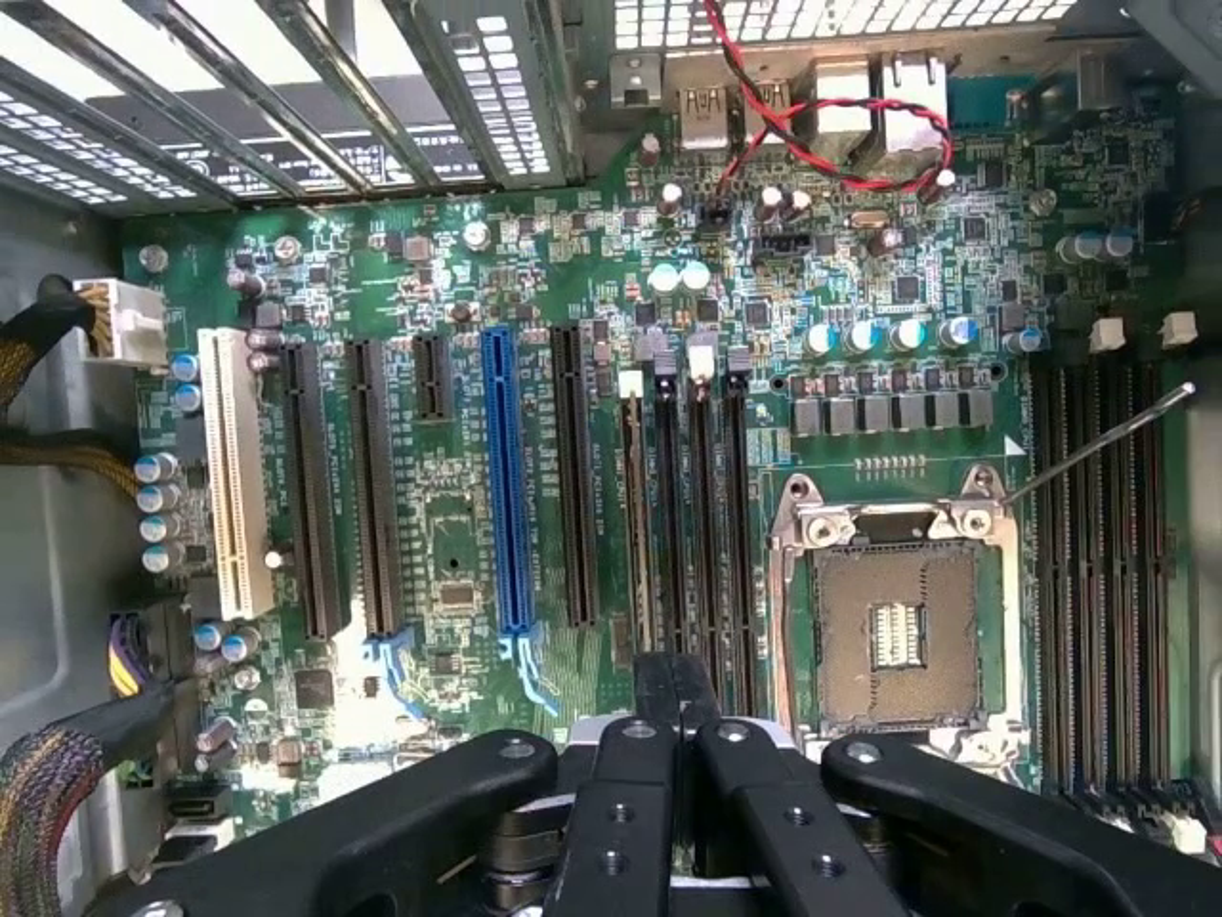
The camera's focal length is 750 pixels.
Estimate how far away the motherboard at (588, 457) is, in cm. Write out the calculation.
Physical size ≈ 31.5 cm
Opposite edges: (149, 480), (1181, 428)
Size in the image = √((1181 - 149)² + (480 - 428)²) = 1033 px
Distance from the camera = focal length × physical size / size in the image = 750 × 31.5 / 1033 = 22.9 cm
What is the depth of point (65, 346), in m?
0.217
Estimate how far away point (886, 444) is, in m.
0.230
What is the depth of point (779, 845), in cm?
8.0
